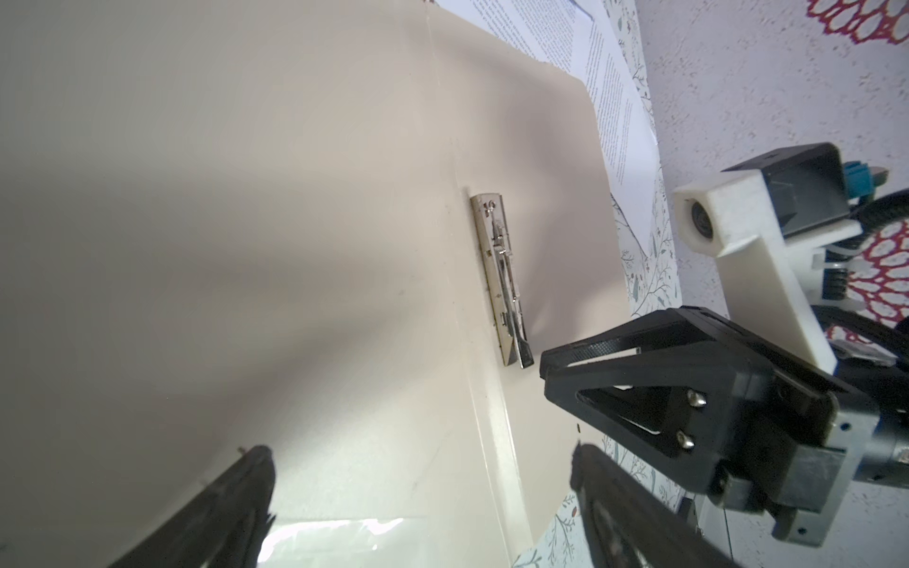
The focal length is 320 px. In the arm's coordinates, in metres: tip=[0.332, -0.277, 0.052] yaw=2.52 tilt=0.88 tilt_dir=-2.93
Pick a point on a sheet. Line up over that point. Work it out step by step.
Sheet: pixel (563, 32)
Going straight down, the gripper lands at: (348, 428)
Error right in the image ≈ 0.220 m
Error up in the image ≈ 0.310 m
Image right, in the arm's axes = (cos(yaw), sin(yaw)) = (cos(2.52), sin(2.52)) = (-0.813, 0.582)
Image up, in the arm's axes = (-sin(yaw), cos(yaw)) = (-0.582, -0.813)
Move = error right × image right + error up × image up = 0.220 × (-0.813, 0.582) + 0.310 × (-0.582, -0.813) = (-0.359, -0.124) m
Target = tip + move = (0.332, -0.277) + (-0.359, -0.124) = (-0.027, -0.401) m
Length of the move = √((-0.359)² + (-0.124)²) = 0.380 m
Lined up before moving (within 0.02 m)? 0.380 ≥ 0.02, so no
